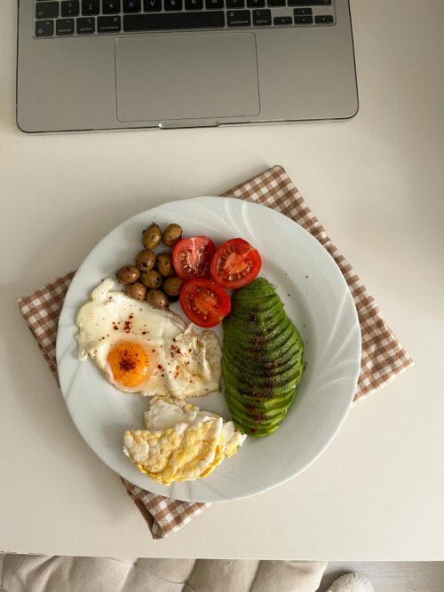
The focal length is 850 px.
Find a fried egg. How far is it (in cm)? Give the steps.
Position in the image: (146, 346)
Edges: (78, 312), (218, 382)
Size in pixels = √((218 - 78)² + (382 - 312)²) = 157 px
True size ≈ 13.4 cm
Distance = focal length × true size / size in pixels = 850 × 13.4 / 157 = 72.5 cm
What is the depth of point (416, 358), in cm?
75.6
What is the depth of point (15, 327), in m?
0.76
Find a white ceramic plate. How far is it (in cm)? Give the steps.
Position in the image: (305, 309)
Edges: (70, 413), (350, 296)
Size in pixels = √((350 - 70)² + (413 - 296)²) = 303 px
True size ≈ 25.9 cm
Distance = focal length × true size / size in pixels = 850 × 25.9 / 303 = 72.7 cm
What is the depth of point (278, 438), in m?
0.72
